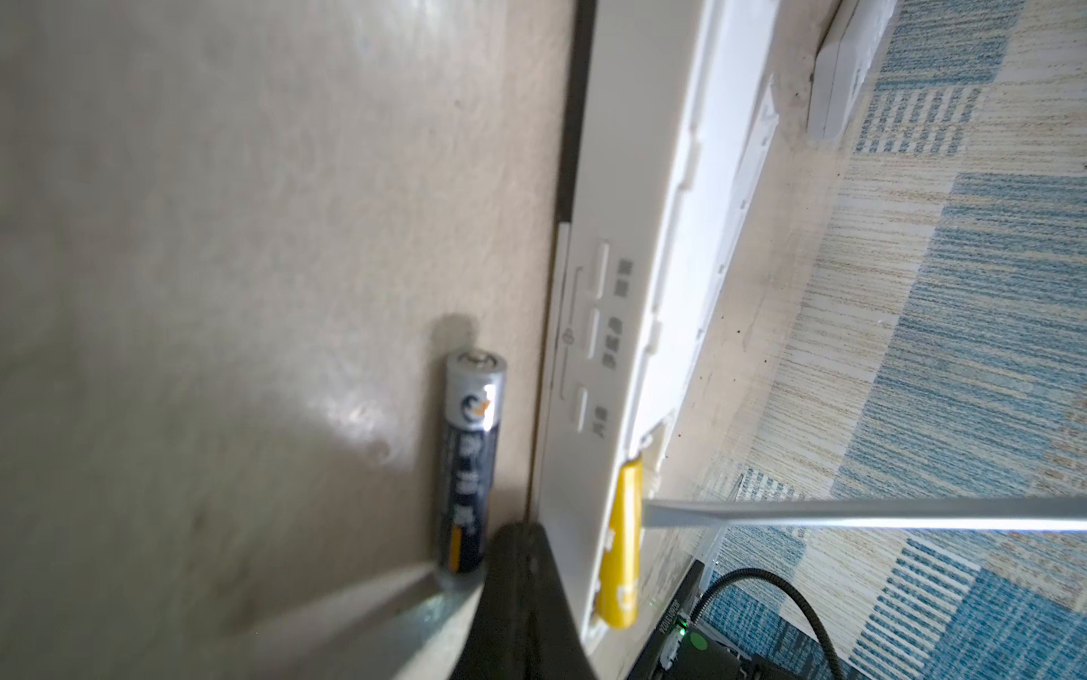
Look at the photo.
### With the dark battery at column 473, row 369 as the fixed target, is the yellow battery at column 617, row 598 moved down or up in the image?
up

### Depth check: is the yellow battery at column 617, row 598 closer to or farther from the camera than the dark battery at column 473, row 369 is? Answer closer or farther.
farther

